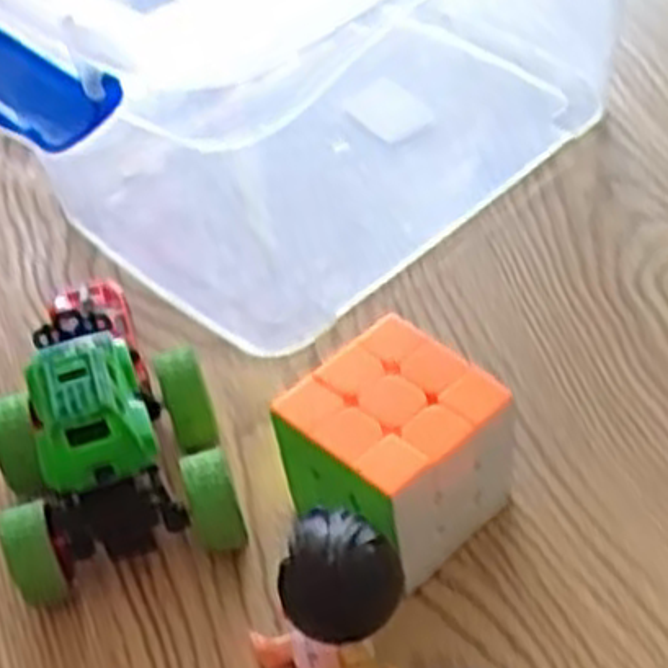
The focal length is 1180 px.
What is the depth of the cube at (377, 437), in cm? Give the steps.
Opposite edges: (320, 364), (478, 531)
True size ≈ 7.6 cm
Apparent size = √((478 - 320)² + (531 - 364)²) = 230 px
Depth = focal length × true size / apparent size = 1180 × 7.6 / 230 = 39.0 cm
